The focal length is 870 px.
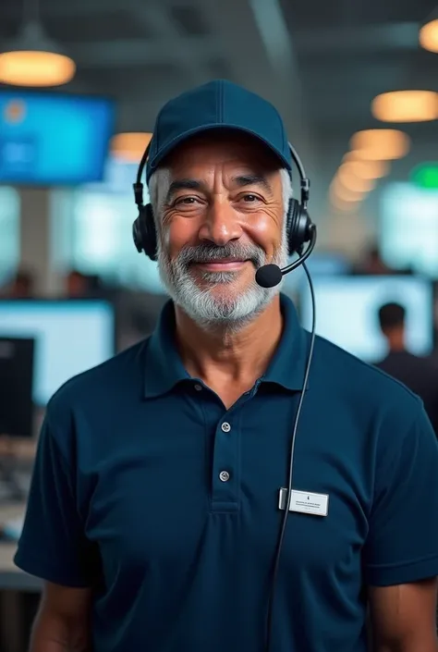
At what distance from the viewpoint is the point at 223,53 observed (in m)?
7.85

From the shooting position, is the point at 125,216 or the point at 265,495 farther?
the point at 125,216

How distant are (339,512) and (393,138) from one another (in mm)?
8620

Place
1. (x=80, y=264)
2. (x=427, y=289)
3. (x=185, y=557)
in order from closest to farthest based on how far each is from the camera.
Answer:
(x=185, y=557), (x=427, y=289), (x=80, y=264)

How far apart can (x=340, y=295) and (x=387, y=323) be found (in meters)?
0.59

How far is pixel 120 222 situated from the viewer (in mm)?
14047

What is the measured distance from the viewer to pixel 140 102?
10445 mm

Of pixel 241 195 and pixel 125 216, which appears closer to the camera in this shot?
pixel 241 195

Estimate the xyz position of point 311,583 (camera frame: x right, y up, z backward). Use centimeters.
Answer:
(13, -35, -119)

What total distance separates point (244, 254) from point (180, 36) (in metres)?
6.47

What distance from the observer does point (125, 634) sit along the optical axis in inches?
48.7

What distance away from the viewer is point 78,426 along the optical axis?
129 centimetres

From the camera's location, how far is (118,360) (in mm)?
1400

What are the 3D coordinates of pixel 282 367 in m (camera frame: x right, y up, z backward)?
(0.09, -0.06, -1.29)

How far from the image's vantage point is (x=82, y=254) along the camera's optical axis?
43.9 feet

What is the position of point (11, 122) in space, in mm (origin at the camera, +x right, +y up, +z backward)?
(-1099, 1077, -4594)

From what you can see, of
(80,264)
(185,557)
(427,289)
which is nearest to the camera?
(185,557)

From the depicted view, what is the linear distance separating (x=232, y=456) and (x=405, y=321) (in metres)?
2.70

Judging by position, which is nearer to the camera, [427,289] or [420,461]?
[420,461]

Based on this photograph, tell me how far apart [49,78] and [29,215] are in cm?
558

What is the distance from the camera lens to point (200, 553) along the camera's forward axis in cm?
119

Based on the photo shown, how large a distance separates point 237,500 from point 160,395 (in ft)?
0.66

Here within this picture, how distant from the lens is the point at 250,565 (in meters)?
1.18
